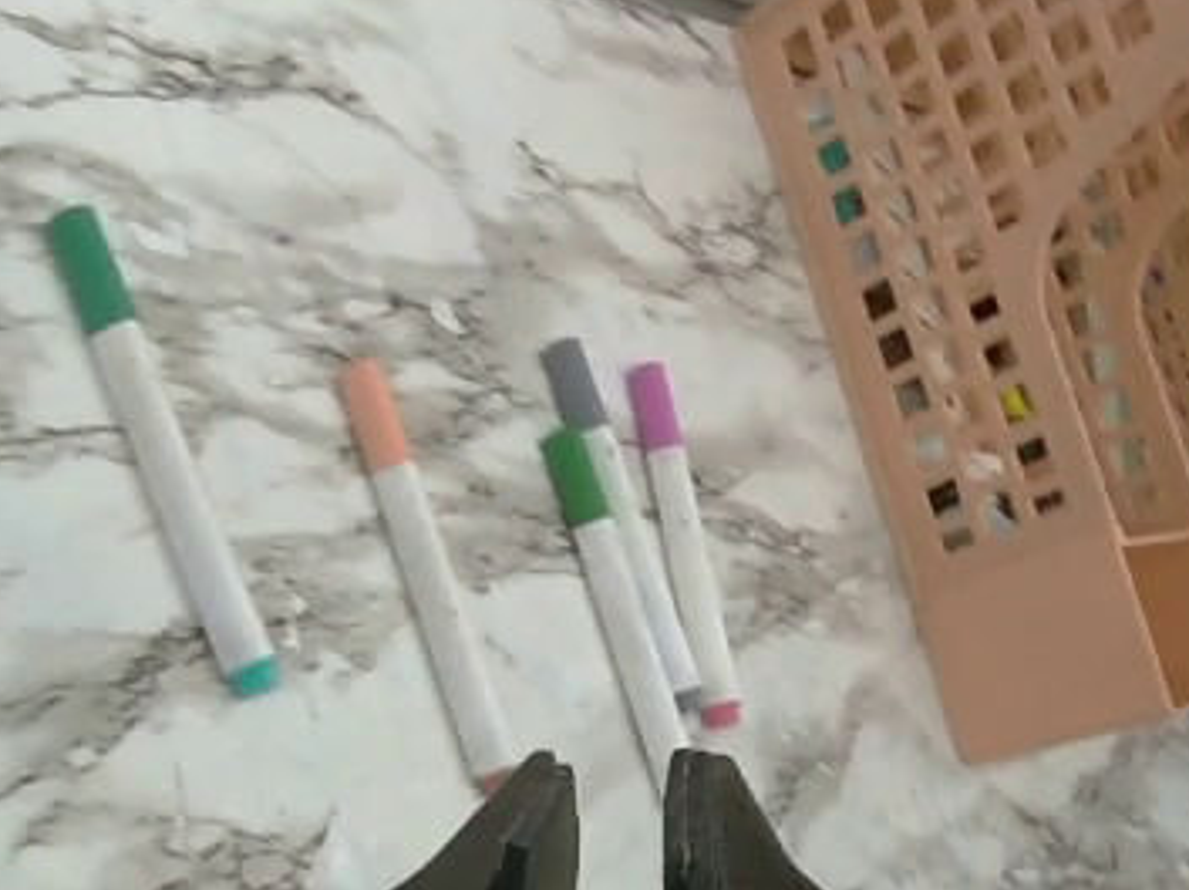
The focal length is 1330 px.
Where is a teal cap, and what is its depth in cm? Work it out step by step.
Position in the image: (79, 244)
Endpoints: (64, 209), (110, 324)
Apparent size = √((110 − 64)² + (324 − 209)²) = 124 px
Real size ≈ 3.0 cm
Depth = focal length × real size / apparent size = 1330 × 3.0 / 124 = 32.2 cm
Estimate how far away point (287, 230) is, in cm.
36.3
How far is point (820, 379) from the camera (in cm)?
52.2
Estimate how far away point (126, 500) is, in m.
0.31
